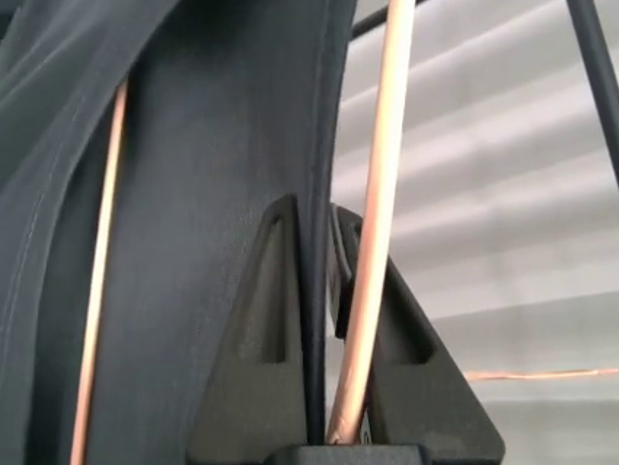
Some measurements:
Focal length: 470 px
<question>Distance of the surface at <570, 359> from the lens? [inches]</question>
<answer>roughly 40.8 inches</answer>
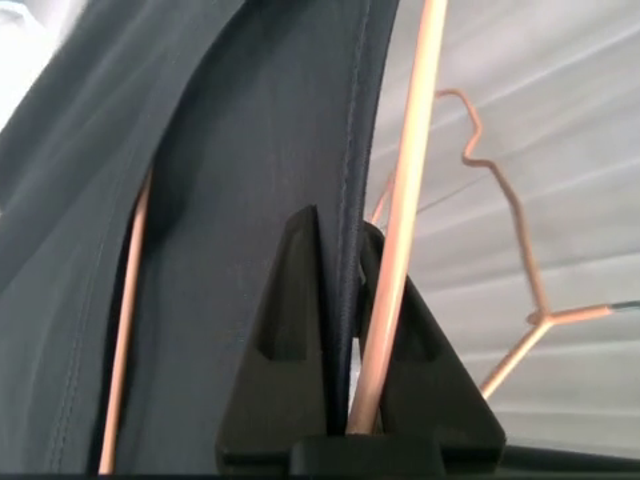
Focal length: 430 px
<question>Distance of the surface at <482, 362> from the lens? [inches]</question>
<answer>roughly 43.6 inches</answer>
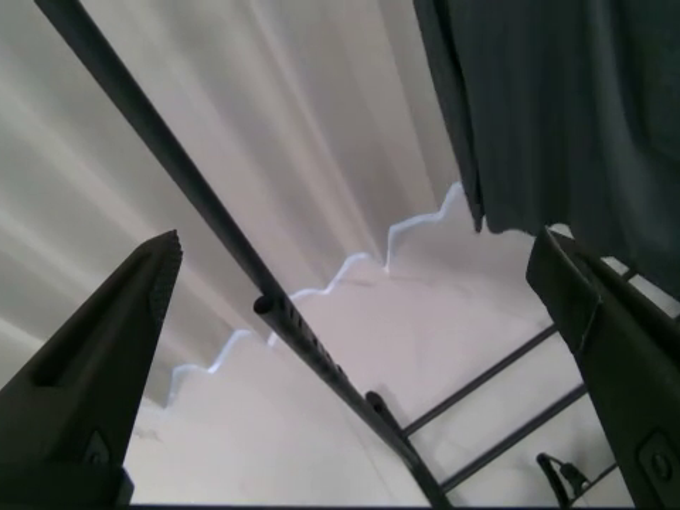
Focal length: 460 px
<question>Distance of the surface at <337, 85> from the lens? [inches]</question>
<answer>roughly 41.3 inches</answer>
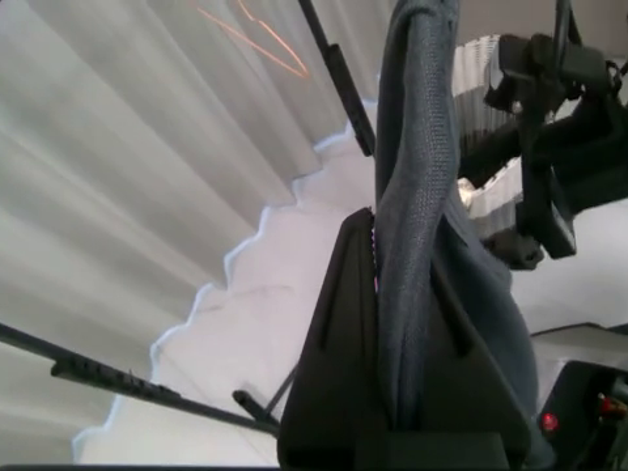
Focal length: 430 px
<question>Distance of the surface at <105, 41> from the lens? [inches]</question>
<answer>roughly 42.2 inches</answer>
